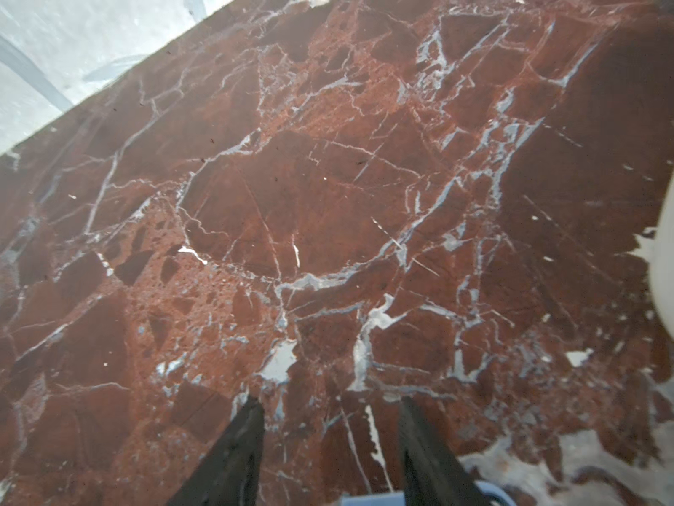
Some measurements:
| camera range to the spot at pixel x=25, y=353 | 19 centimetres |
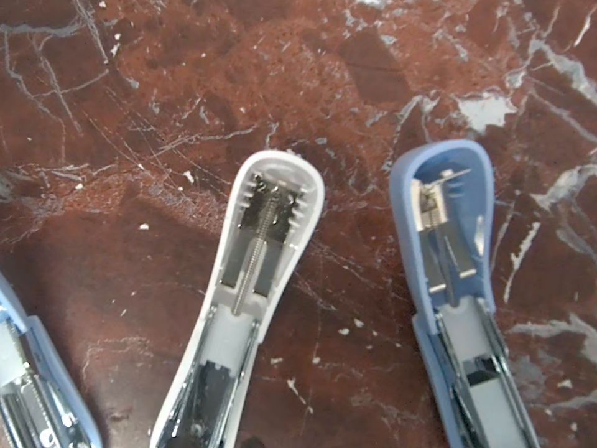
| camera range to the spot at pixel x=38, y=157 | 15 centimetres |
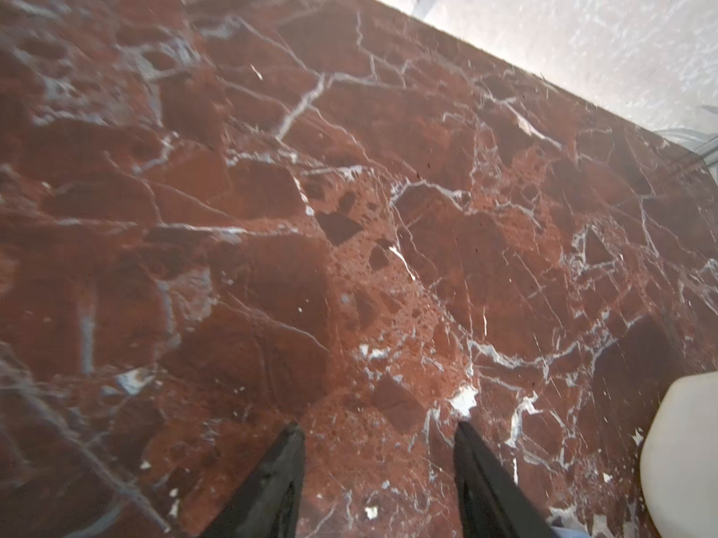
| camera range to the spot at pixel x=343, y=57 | 27 centimetres |
